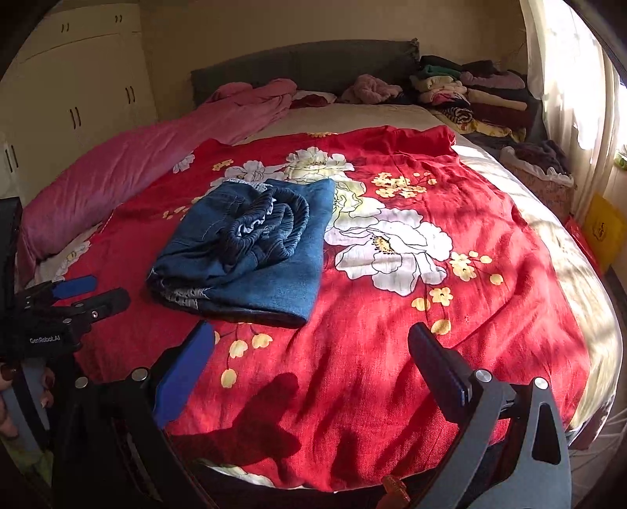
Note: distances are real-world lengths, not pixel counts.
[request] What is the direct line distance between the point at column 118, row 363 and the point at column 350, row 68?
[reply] 216.1 centimeters
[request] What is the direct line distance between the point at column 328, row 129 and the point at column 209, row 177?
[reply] 54.6 centimeters
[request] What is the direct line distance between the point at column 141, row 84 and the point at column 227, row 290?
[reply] 312.3 centimeters
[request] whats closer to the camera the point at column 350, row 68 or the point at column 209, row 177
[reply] The point at column 209, row 177
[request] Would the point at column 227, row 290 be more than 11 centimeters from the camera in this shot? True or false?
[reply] True
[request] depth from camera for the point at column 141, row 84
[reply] 168.6 centimeters
